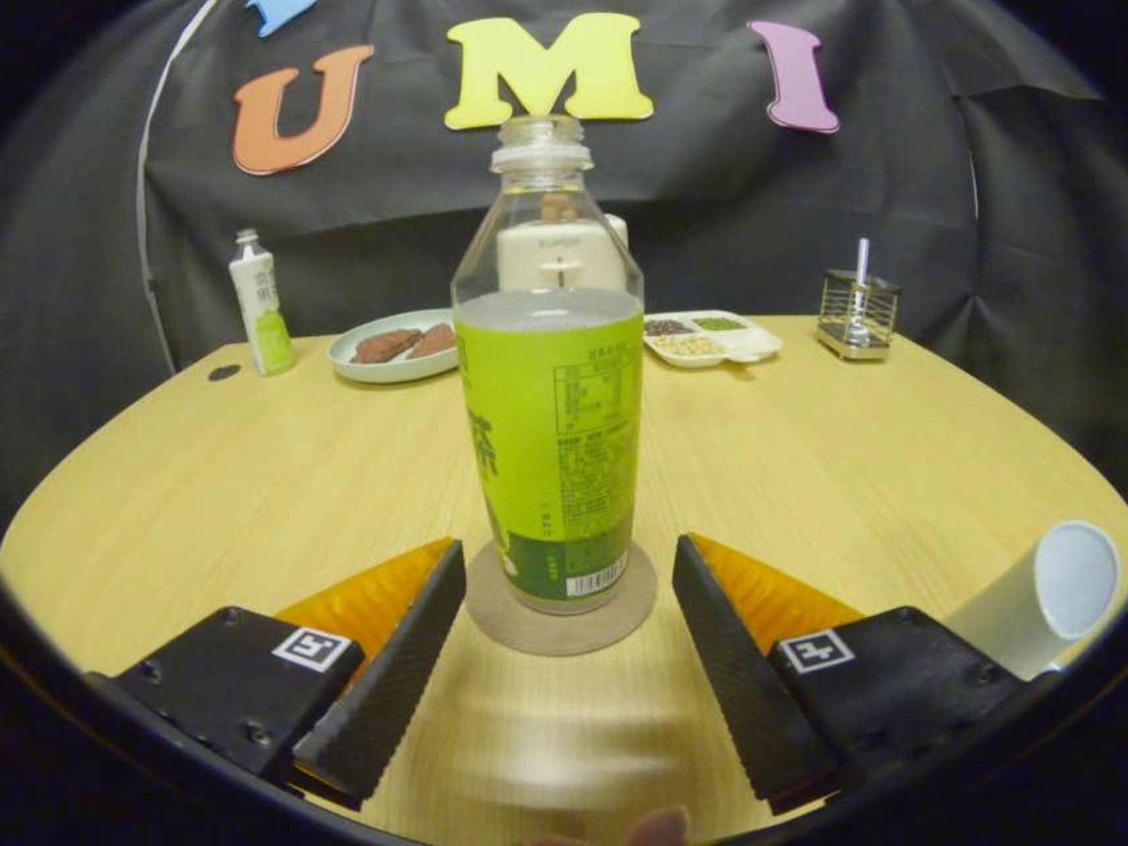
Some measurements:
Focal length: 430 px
deeper of the bottle at pixel (x=550, y=278) and the round brown coaster at pixel (x=556, y=636): The round brown coaster.
the round brown coaster at pixel (x=556, y=636) → the bottle at pixel (x=550, y=278) length: 15.9 cm.
the bottle at pixel (x=550, y=278) physical width: 5.3 cm.
